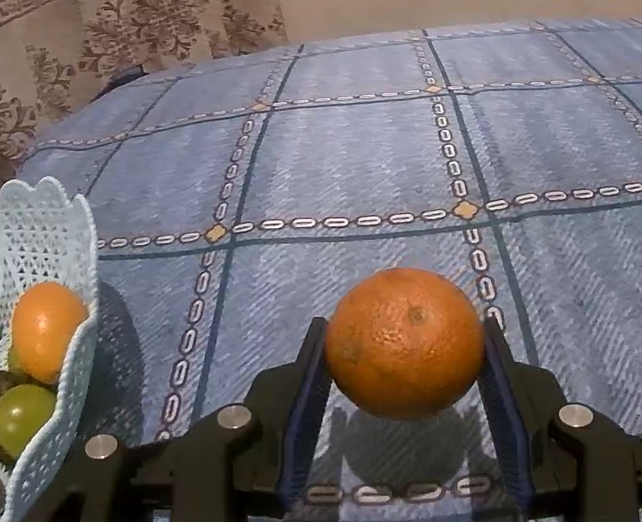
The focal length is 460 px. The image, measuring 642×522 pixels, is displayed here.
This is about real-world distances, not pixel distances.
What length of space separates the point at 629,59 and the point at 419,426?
1.158ft

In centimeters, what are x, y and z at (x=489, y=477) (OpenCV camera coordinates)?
(5.1, 7.2, 12.9)

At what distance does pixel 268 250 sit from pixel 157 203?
0.093m

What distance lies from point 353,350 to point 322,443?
64mm

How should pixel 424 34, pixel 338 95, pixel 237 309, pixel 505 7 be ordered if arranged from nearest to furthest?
pixel 237 309
pixel 338 95
pixel 424 34
pixel 505 7

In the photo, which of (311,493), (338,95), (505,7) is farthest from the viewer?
(505,7)

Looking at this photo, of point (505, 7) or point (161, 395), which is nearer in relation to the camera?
point (161, 395)

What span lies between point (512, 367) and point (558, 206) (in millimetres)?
139

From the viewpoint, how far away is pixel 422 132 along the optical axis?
266 millimetres

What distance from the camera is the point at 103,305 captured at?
0.713ft

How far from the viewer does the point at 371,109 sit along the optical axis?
29.5 cm

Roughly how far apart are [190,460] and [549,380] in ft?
0.243

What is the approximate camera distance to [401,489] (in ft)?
0.437

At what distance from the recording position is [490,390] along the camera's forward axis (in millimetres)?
98

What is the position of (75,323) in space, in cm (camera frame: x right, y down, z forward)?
(-9.7, 2.6, 15.8)

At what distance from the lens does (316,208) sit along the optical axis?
0.767 feet

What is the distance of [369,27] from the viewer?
3.220 feet

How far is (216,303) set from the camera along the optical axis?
0.668 ft

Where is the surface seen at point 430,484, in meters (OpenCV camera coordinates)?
(0.032, 0.073, 0.132)

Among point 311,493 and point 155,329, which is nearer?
point 311,493

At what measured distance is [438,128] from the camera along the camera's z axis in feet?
0.871

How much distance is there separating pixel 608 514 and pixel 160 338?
0.608ft

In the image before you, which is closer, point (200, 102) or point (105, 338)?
point (105, 338)
